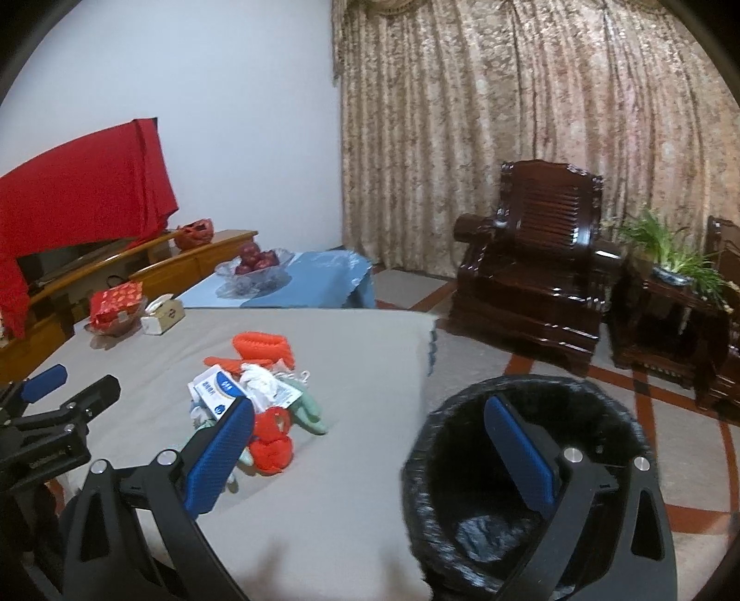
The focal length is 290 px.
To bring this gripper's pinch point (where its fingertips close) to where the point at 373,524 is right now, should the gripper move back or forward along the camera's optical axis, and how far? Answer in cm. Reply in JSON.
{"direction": "forward", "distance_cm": 10.8}

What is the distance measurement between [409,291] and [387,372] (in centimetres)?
166.0

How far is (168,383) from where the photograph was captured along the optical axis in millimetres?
450

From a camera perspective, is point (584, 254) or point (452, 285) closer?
point (584, 254)

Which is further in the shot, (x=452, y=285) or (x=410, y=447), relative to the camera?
(x=452, y=285)

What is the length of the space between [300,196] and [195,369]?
2124 millimetres

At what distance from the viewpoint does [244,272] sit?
81.9cm

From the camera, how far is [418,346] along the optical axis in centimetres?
55.3

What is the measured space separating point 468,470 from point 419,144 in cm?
232.0

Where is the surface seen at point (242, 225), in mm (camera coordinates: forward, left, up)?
(1903, 958, 672)

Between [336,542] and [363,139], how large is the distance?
9.065 feet

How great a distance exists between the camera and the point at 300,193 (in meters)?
2.248

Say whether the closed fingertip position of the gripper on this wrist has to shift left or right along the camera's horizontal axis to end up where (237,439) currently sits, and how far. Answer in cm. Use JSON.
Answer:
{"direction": "left", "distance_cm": 5.1}

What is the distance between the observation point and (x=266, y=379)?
0.365m

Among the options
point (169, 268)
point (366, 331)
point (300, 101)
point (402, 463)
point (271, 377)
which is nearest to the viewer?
point (402, 463)

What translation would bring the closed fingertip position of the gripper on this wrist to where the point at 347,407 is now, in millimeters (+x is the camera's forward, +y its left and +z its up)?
(275, 35, -99)

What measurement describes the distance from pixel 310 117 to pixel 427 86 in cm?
106.0

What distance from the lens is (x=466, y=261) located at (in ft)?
4.543

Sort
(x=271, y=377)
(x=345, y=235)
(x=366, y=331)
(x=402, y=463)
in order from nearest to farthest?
1. (x=402, y=463)
2. (x=271, y=377)
3. (x=366, y=331)
4. (x=345, y=235)

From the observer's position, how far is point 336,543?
0.710 feet

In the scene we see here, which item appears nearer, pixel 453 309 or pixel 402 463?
pixel 402 463

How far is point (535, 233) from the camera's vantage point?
152.0cm

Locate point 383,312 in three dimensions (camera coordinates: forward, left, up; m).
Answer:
(0.676, -0.032, 0.007)

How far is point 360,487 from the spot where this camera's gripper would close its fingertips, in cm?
22.0

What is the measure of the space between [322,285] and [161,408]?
0.597 meters

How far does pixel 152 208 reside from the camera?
3.455 feet

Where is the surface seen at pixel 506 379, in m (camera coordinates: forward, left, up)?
(0.383, -0.203, -0.095)
